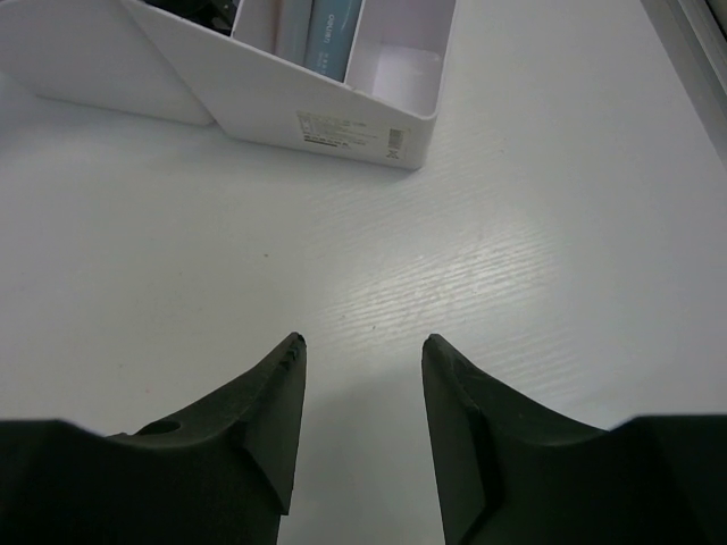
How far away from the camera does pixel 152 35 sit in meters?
0.20

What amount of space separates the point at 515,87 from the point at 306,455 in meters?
0.28

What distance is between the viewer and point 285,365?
0.11 metres

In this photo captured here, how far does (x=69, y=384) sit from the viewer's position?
0.28 metres

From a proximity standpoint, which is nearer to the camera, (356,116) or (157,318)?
(356,116)

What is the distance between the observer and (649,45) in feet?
1.03

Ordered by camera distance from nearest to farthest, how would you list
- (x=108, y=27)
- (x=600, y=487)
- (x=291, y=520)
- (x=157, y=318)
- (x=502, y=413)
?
(x=600, y=487)
(x=502, y=413)
(x=108, y=27)
(x=291, y=520)
(x=157, y=318)

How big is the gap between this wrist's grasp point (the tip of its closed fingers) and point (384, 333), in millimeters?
137

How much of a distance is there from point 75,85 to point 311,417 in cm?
26.1

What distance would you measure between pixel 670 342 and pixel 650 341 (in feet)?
0.04

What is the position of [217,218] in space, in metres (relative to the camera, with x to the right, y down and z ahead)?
(-0.102, -0.038, 0.301)

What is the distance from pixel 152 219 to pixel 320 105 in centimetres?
14.7

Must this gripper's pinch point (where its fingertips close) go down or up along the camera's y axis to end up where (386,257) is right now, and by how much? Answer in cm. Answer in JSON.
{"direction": "up", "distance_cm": 3.5}

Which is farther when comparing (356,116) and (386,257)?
(386,257)

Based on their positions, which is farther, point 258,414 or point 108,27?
point 108,27

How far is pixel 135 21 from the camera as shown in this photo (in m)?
0.20

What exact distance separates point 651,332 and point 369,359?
0.588 ft

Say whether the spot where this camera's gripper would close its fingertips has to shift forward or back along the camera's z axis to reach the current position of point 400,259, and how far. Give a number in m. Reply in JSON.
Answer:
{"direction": "forward", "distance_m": 0.144}

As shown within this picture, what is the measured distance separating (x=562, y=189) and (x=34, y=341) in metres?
0.36

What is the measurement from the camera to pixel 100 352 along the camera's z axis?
28.8cm

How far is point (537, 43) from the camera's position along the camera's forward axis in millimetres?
316

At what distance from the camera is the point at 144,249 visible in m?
0.30

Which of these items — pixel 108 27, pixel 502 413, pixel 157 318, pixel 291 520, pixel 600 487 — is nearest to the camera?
pixel 600 487

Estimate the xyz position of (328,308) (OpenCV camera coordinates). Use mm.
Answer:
(-26, 21, 288)

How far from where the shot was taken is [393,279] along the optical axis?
290 millimetres

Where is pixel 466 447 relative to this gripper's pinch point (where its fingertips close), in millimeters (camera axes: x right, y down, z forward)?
(20, 8, -67)

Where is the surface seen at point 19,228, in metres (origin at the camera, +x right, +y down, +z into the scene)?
(-0.240, -0.032, 0.303)
